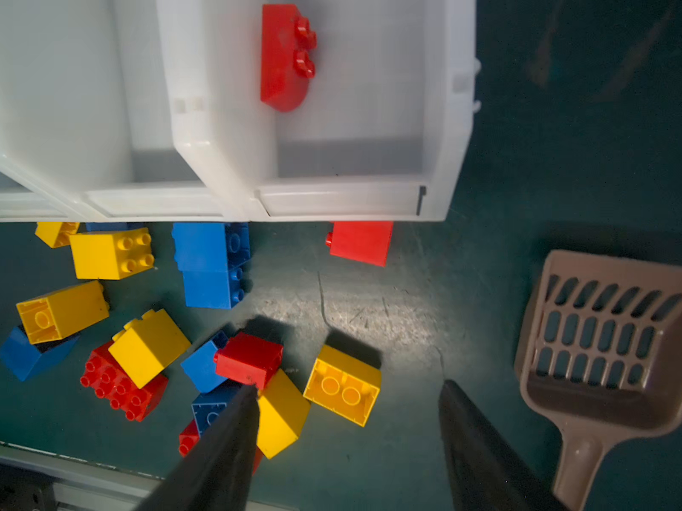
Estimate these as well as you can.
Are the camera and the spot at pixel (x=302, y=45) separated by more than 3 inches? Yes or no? Yes
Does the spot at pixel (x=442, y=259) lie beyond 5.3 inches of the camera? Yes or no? Yes
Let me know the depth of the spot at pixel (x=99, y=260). About 8.5 inches.
